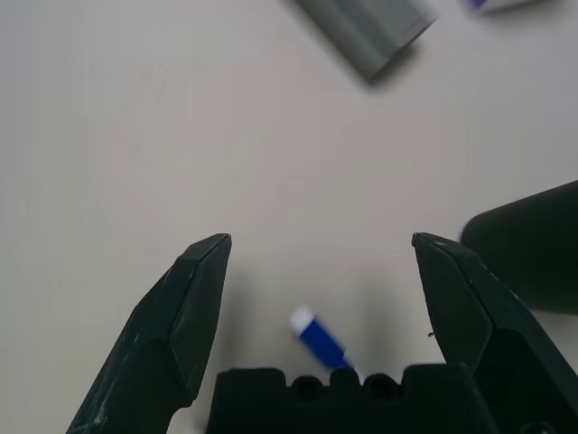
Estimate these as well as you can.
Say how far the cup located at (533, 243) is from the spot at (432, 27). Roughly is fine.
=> My estimate is 17 cm.
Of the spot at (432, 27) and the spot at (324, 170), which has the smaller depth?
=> Should be the spot at (324, 170).
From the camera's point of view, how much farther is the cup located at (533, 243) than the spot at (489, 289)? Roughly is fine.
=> It's 8 cm deeper.
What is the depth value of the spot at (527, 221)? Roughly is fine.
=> The camera is 17 cm from the spot at (527, 221).
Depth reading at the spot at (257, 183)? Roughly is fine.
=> Depth: 19 cm.
